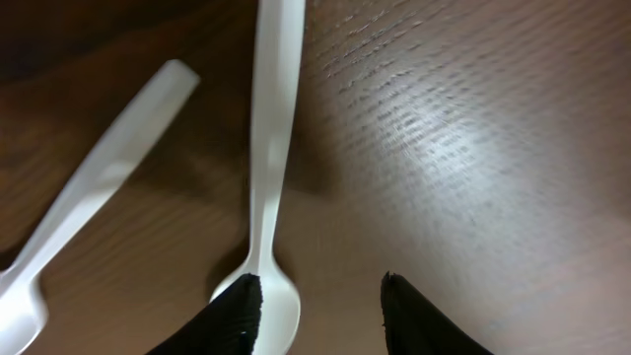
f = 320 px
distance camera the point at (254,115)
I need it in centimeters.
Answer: 9.4 cm
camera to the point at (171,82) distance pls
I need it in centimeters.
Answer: 8.6 cm
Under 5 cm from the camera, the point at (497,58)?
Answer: no
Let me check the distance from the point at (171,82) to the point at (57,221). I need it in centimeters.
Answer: 6.6 cm
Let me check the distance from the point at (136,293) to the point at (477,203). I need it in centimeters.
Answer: 14.3 cm
